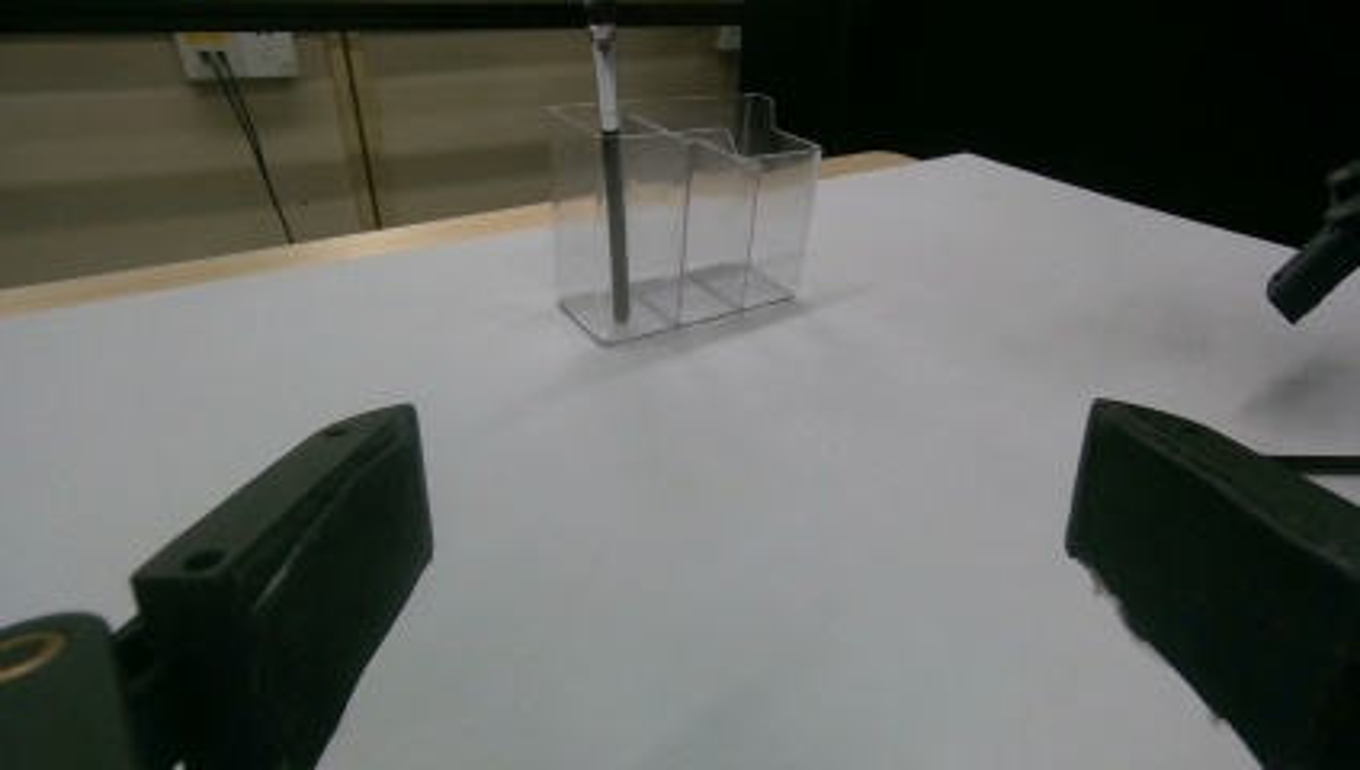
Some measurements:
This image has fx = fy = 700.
Operator: Check whether the organizer @ (x=716, y=168) measures more than 8 centimetres from side to side. Answer yes or no.
Robot: yes
Operator: What depth would a depth sensor at the camera report for the organizer @ (x=716, y=168)? I need it in cm.
Robot: approx. 31.9 centimetres
